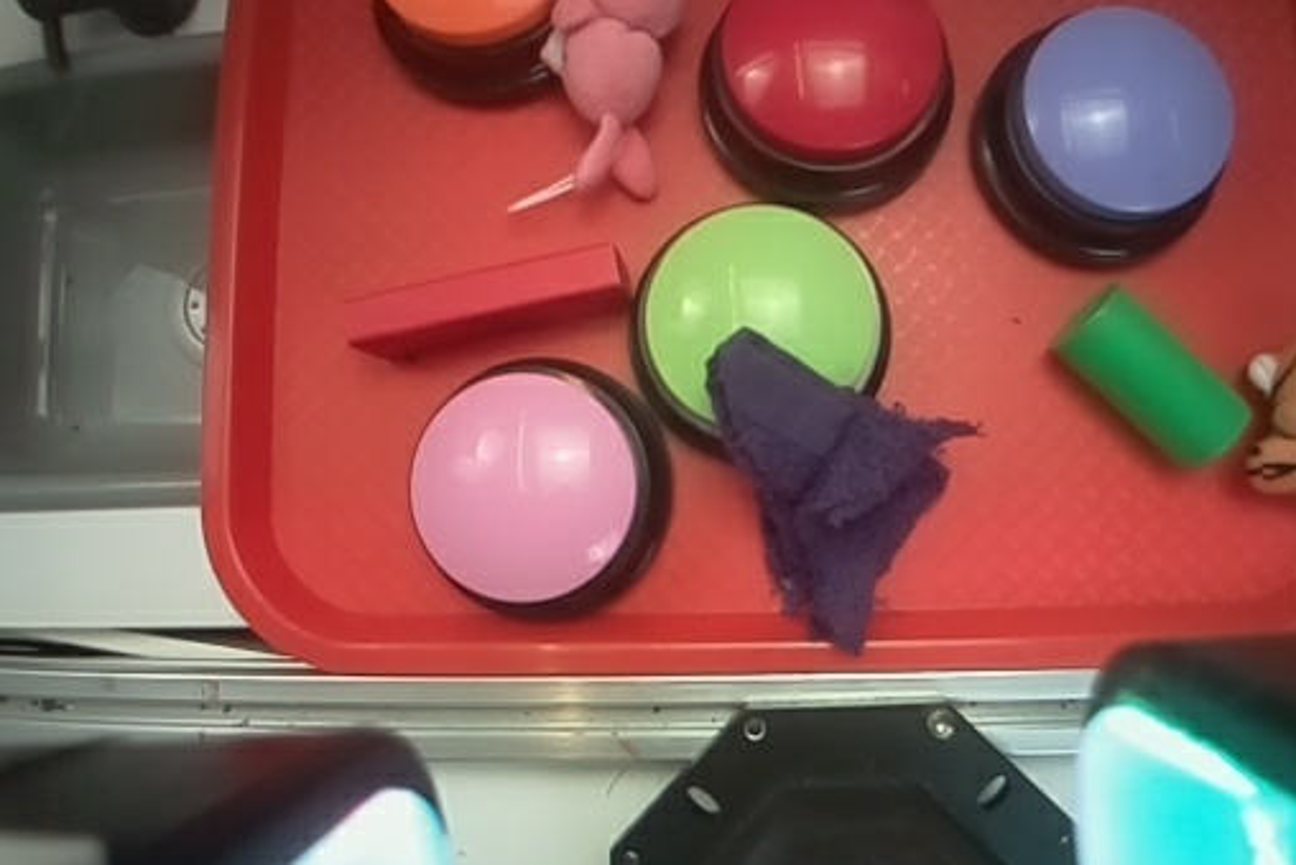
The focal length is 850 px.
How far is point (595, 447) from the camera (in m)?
0.26
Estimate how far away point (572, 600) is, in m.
0.27
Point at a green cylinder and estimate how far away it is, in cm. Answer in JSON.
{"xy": [1151, 373], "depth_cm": 26.6}
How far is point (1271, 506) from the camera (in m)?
0.29
